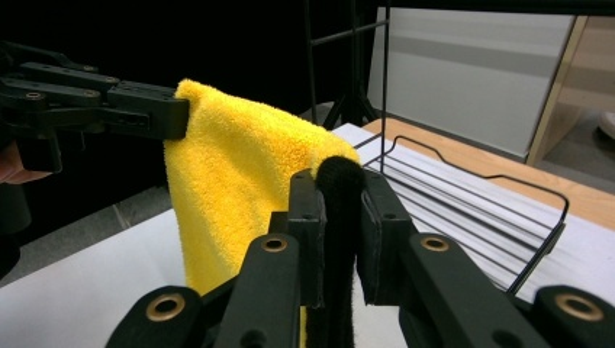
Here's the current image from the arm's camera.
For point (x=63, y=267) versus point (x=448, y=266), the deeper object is point (x=63, y=267).
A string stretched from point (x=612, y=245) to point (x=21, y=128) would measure 0.457 metres.
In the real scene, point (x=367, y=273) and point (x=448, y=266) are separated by 0.025 metres, point to point.
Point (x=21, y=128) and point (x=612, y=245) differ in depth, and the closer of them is point (x=21, y=128).
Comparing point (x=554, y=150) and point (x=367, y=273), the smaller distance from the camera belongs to point (x=367, y=273).
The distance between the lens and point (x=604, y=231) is 0.313 metres.
